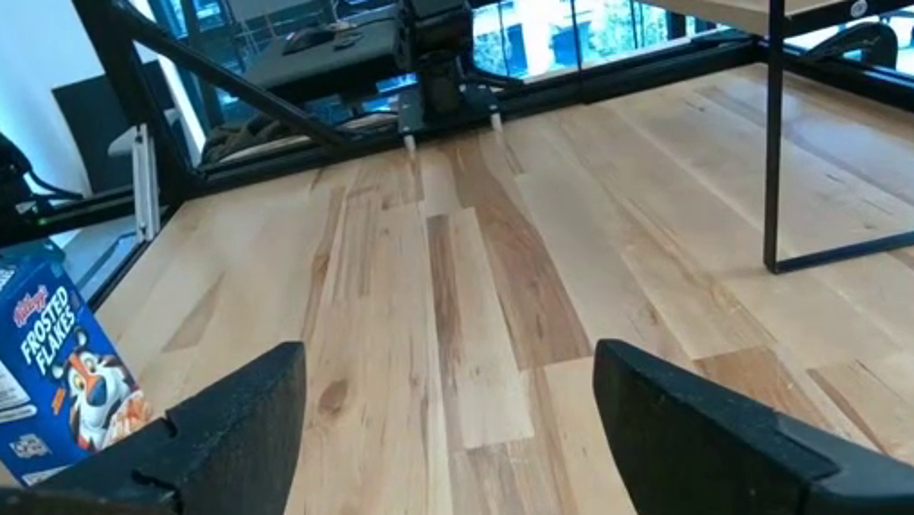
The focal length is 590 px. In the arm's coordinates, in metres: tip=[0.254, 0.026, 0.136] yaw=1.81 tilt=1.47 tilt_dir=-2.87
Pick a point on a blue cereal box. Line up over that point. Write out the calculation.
Blue cereal box: pixel (13, 346)
Where the gripper would land: below the image
Error right in the image: about -0.219 m
Error up in the image: about 0.144 m
Image right, in the arm's axes = (cos(yaw), sin(yaw)) = (cos(1.81), sin(1.81)) = (-0.237, 0.972)
Image up, in the arm's axes = (-sin(yaw), cos(yaw)) = (-0.972, -0.237)
Move = error right * image right + error up * image up = -0.219 * (-0.237, 0.972) + 0.144 * (-0.972, -0.237) = (-0.088, -0.247) m
Target = tip + move = (0.254, 0.026) + (-0.088, -0.247) = (0.166, -0.221) m
Length of the move = sqrt((-0.088)^2 + (-0.247)^2) = 0.262 m
Lined up before the move (within 0.02 m)? 0.262 >= 0.02, so no
